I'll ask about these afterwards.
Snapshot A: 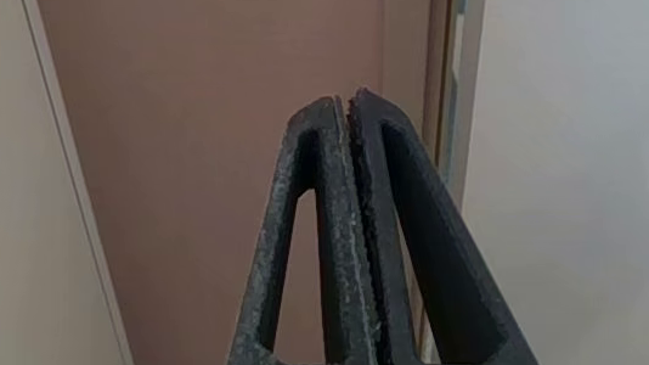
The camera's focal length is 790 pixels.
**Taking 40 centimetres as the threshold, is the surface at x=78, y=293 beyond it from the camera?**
Yes

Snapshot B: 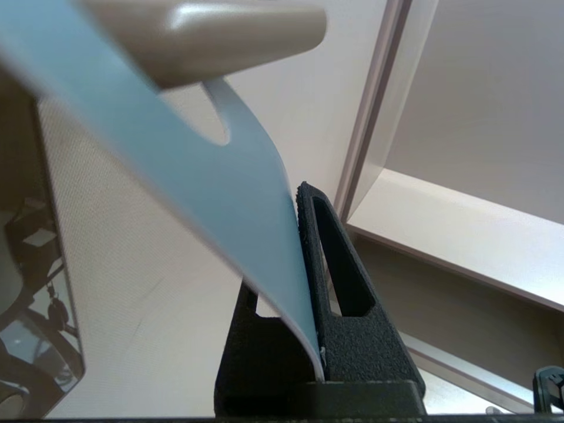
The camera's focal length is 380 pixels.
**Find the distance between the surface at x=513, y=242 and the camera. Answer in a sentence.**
It's about 119.1 centimetres away.

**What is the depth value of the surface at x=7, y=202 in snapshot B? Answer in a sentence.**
It's 13.8 centimetres away.

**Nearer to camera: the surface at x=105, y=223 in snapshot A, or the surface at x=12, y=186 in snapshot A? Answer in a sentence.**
The surface at x=12, y=186 in snapshot A is closer to the camera.

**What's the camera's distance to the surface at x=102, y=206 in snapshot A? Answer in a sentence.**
The depth is 73.5 centimetres.

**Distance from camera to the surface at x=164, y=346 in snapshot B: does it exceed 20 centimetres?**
Yes

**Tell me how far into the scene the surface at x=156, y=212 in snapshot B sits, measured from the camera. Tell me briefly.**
About 24.6 centimetres.

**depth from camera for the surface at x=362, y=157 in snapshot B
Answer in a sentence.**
That's 98.9 centimetres.

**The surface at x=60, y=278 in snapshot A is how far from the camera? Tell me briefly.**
Maybe 51.3 centimetres.

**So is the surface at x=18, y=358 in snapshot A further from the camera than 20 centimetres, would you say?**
Yes

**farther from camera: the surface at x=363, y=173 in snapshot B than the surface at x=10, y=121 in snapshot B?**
Yes

